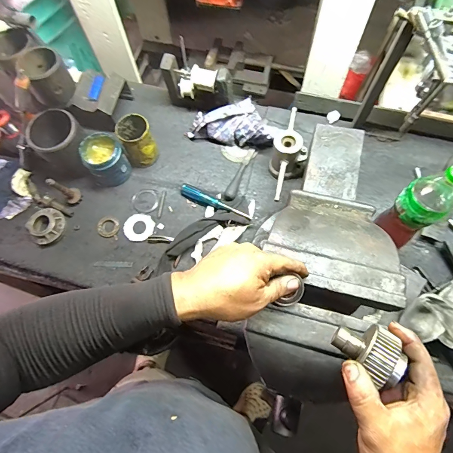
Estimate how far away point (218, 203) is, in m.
0.760
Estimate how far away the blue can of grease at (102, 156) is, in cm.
79.5
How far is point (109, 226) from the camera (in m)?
0.771
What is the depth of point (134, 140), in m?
0.757
